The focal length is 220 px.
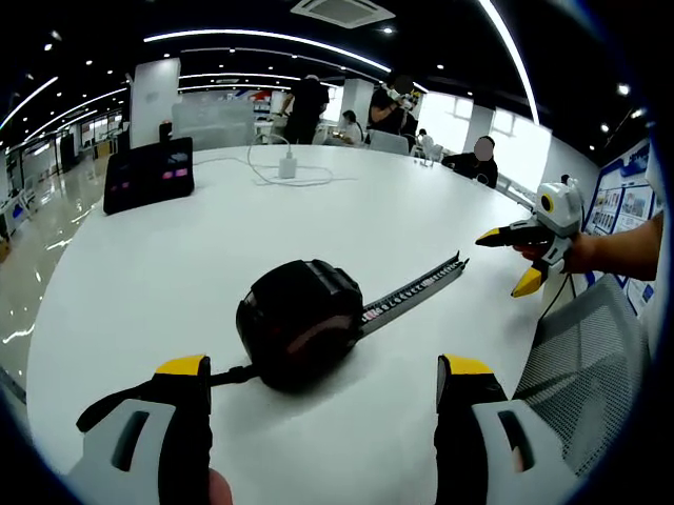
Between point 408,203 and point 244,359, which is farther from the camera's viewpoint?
point 408,203

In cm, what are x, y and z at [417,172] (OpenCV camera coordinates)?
(42.8, -42.3, 100.5)

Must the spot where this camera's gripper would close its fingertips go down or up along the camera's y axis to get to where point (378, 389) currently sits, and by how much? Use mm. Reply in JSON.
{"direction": "down", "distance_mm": 50}

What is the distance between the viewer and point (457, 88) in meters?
3.77

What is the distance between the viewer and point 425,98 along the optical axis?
4.67 metres

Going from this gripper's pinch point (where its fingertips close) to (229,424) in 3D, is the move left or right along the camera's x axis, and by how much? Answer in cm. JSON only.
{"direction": "left", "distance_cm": 7.6}

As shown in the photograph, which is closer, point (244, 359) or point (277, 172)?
point (244, 359)

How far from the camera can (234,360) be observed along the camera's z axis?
0.515ft

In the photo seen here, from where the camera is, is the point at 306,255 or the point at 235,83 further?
the point at 235,83

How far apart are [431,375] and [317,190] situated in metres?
0.44

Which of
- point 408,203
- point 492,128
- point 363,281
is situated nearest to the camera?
point 363,281

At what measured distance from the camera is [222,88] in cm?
435.3

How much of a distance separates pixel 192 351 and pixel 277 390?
8.2 centimetres

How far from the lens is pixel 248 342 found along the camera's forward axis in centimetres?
12.1

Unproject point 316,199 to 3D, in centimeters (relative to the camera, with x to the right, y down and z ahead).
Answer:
(-3.3, -12.0, 45.8)

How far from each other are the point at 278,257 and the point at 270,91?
6.86m

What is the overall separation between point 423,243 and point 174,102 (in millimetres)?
5118

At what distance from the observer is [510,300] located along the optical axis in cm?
27.2

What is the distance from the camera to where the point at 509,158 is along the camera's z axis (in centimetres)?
354.4

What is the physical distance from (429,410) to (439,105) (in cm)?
661.6

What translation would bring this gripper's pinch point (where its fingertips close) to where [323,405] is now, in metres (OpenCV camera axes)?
(-0.010, 0.053, 0.024)

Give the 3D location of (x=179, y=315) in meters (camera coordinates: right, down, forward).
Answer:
(-0.151, 0.058, 0.179)

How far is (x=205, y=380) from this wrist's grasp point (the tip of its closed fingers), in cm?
7.2

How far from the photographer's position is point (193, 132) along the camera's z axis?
835mm

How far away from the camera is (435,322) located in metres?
0.22

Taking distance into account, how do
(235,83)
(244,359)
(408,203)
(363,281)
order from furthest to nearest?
(235,83) → (408,203) → (363,281) → (244,359)

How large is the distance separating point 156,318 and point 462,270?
1.378 feet
